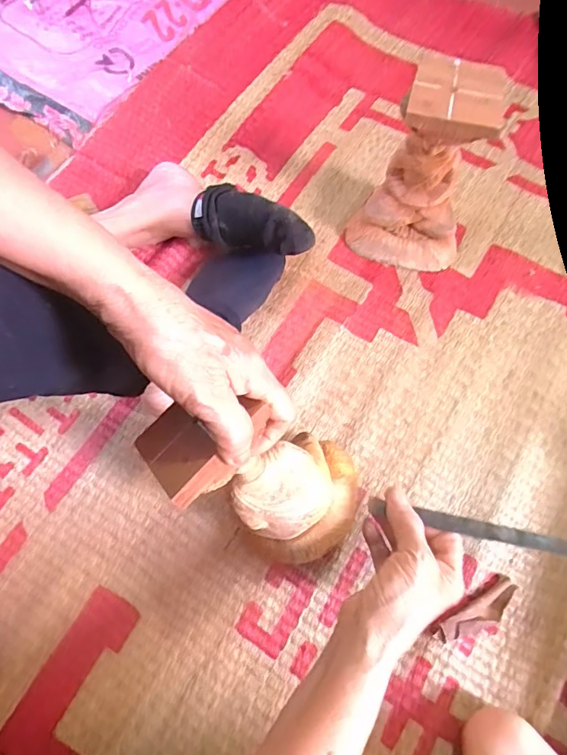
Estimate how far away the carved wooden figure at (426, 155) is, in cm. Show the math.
Edges: (465, 60), (390, 266)
True size ≈ 22.0 cm
Size in the image = √((465 - 390)² + (266 - 60)²) = 219 px
Focal length ≈ 490 px
Distance from the camera = focal length × true size / size in the image = 490 × 22.0 / 219 = 49.2 cm
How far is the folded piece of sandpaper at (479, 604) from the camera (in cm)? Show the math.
Edges: (441, 641), (514, 584)
True size ≈ 8.0 cm
Size in the image = √((514 - 441)² + (641 - 584)²) = 93 px
Distance from the camera = focal length × true size / size in the image = 490 × 8.0 / 93 = 42.2 cm
